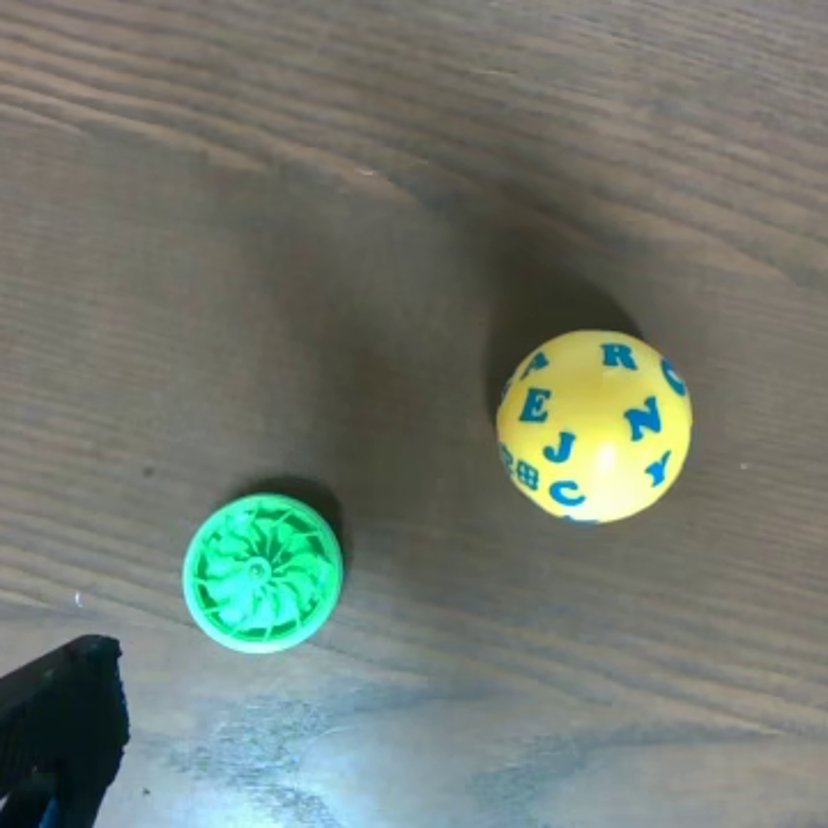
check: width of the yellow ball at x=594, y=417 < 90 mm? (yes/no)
Yes
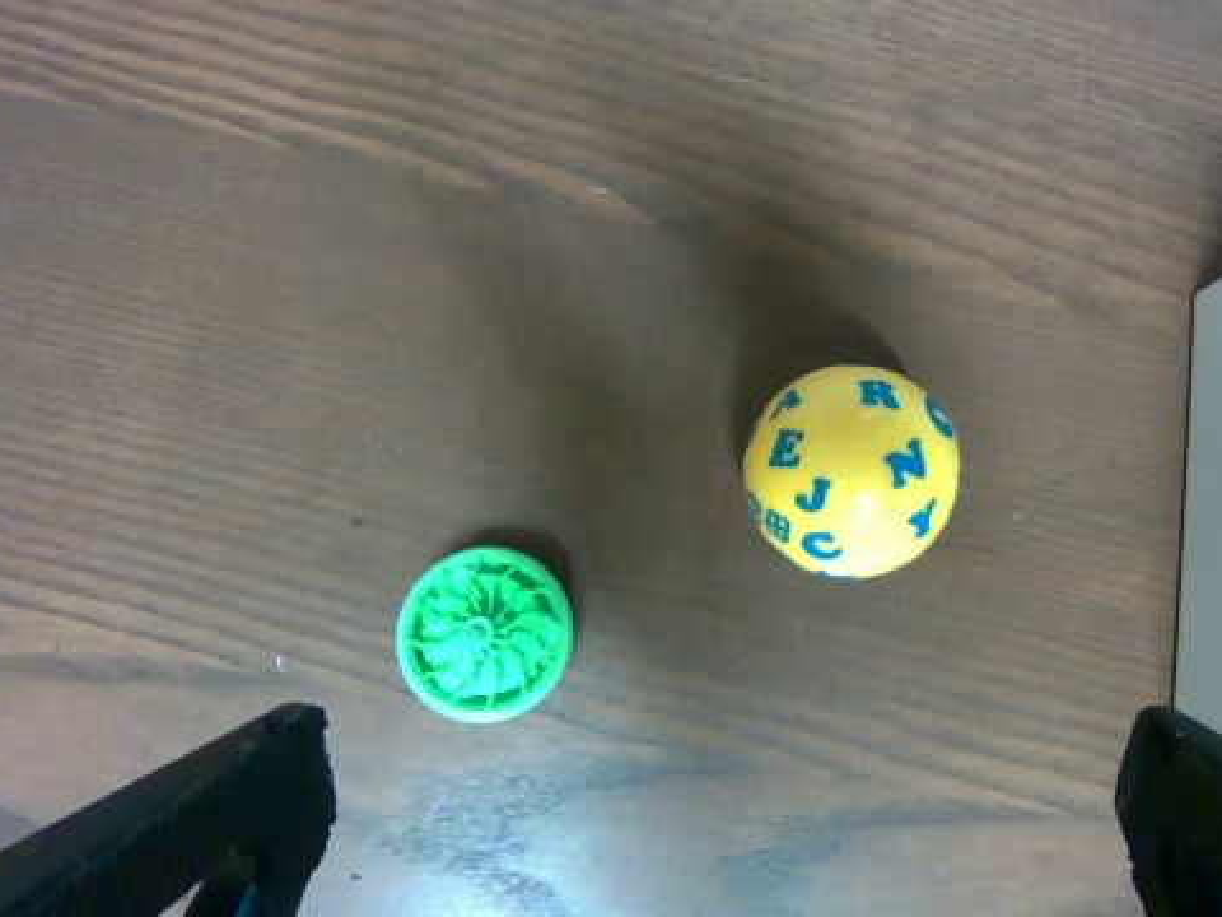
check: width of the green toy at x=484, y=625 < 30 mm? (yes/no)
No
